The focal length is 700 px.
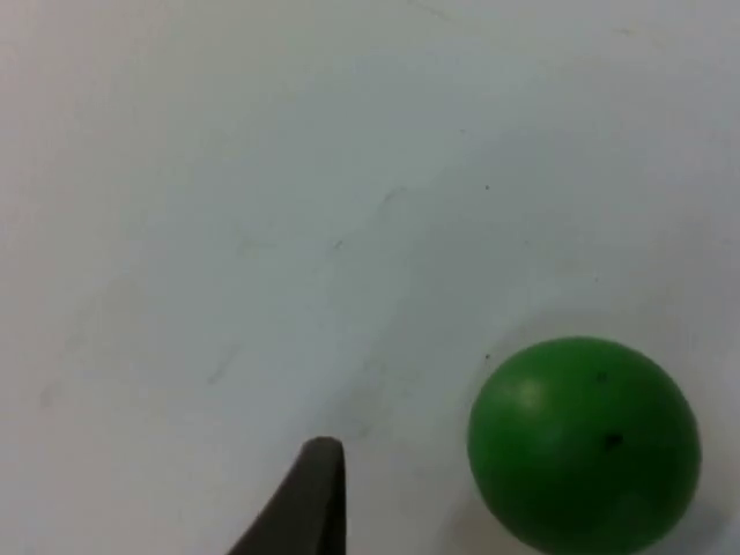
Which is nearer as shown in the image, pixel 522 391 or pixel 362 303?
pixel 522 391

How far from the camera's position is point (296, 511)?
9.1cm

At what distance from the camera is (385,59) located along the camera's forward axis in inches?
8.04

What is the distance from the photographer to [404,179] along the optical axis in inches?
7.42

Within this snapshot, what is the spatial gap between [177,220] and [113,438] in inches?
2.24

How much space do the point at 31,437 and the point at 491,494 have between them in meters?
0.102

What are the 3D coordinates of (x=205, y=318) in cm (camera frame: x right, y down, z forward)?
(-4.0, 0.5, 17.1)

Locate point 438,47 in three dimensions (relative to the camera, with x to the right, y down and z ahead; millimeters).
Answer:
(20, -73, 206)

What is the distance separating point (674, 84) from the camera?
0.202 meters

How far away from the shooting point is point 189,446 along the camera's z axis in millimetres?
159

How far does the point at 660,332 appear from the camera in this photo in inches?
6.79

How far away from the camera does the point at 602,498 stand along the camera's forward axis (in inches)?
5.09

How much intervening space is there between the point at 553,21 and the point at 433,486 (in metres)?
0.141

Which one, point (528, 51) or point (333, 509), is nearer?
point (333, 509)

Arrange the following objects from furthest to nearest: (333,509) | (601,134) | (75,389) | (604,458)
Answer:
(601,134)
(75,389)
(604,458)
(333,509)

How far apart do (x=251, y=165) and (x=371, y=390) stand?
7.0cm

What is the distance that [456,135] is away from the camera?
0.194 metres

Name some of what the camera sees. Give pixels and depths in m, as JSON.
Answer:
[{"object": "ball", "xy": [585, 445], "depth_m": 0.130}]
